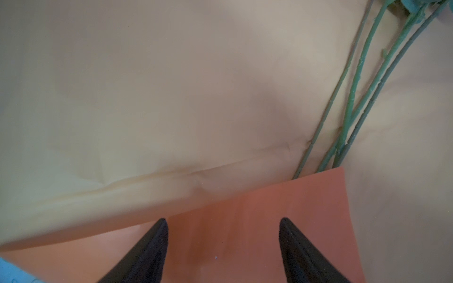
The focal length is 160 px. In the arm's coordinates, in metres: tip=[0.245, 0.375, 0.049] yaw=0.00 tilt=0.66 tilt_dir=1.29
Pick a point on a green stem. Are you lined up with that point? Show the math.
Green stem: at (326, 111)
Going straight down, the gripper lands at: (213, 212)
Gap right in the image ~ 0.116 m
Gap up in the image ~ 0.084 m
Image right, in the arm's axes = (cos(yaw), sin(yaw)) = (cos(0.00), sin(0.00)) = (1.000, 0.000)
Image up, in the arm's axes = (-sin(yaw), cos(yaw)) = (0.000, 1.000)
Move = gap right * image right + gap up * image up = 0.116 * (1.000, 0.000) + 0.084 * (0.000, 1.000) = (0.116, 0.084) m
Target = tip + move = (0.245, 0.375) + (0.116, 0.084) = (0.361, 0.459) m
Length of the move = sqrt(0.116**2 + 0.084**2) = 0.143 m
Lined up (within 0.02 m)? 0.143 >= 0.02, so no
